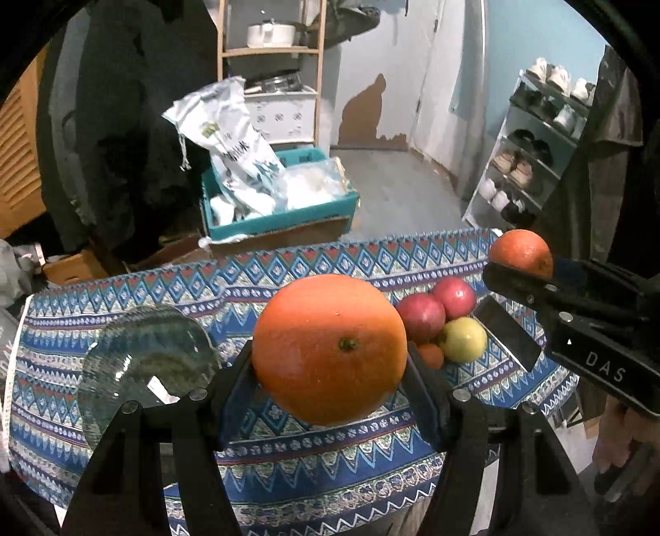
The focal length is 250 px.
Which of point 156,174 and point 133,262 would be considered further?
point 133,262

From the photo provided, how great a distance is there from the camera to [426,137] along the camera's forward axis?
5.070 ft

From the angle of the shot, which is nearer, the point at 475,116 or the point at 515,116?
the point at 515,116

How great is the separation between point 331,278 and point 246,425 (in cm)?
22.1

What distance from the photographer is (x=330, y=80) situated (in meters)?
0.843

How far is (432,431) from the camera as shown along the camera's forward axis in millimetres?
62

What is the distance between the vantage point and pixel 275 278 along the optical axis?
0.372 metres

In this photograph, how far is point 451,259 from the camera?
44.7cm

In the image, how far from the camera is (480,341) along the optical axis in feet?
0.969

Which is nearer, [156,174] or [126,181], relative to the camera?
[126,181]

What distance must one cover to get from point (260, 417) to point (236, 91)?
25.55 inches

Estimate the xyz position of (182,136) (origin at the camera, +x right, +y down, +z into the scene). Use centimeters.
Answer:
(-28.7, -28.0, 38.1)

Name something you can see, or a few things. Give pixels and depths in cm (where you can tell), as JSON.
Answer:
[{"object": "patterned tablecloth", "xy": [288, 457], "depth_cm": 21.9}, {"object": "large orange", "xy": [328, 350], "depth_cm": 8.1}, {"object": "shoe rack", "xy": [536, 144]}]

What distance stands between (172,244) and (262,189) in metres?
0.390

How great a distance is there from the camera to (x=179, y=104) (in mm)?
335

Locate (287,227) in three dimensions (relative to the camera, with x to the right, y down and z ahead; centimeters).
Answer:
(-8.9, -11.0, 54.4)

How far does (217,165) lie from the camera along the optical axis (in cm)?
46.8

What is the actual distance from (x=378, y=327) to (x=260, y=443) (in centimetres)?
22.4
